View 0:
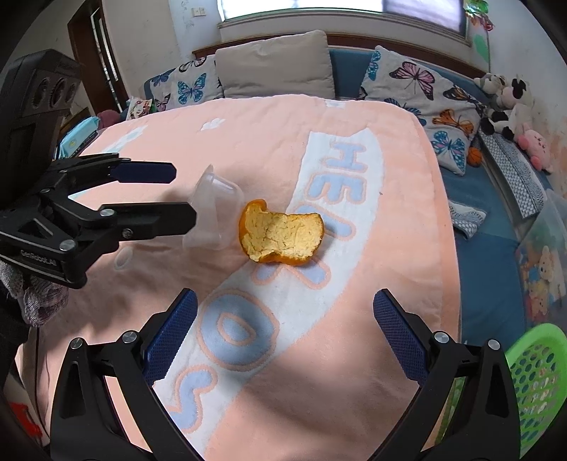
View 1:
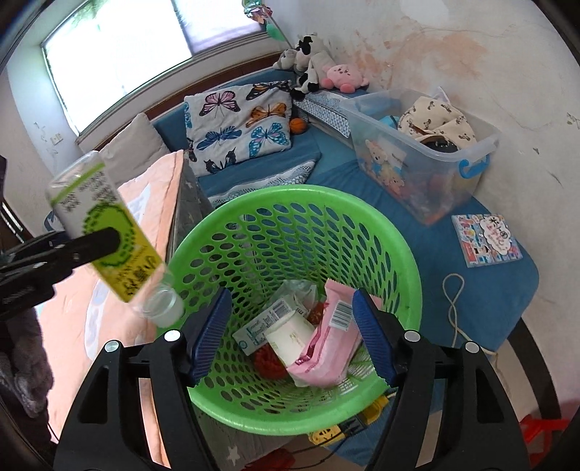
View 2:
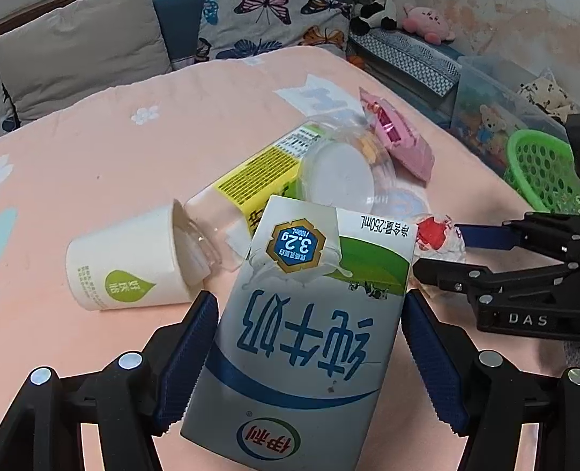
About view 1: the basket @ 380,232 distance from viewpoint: 21.3 cm
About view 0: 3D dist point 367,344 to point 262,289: 8.1 cm
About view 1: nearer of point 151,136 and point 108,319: point 108,319
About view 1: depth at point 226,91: 95.7 cm
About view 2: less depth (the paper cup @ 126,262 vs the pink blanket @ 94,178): the paper cup
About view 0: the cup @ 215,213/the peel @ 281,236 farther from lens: the peel
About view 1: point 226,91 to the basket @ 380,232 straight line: 113.7 cm
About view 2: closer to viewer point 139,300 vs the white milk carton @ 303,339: the white milk carton @ 303,339
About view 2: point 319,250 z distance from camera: 11.8 cm
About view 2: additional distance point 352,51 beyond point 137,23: 44.4 cm
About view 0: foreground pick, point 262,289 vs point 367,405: point 367,405
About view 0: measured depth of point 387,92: 72.1 cm
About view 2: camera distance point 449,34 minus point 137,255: 81.8 cm
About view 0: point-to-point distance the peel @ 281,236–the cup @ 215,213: 5.0 cm
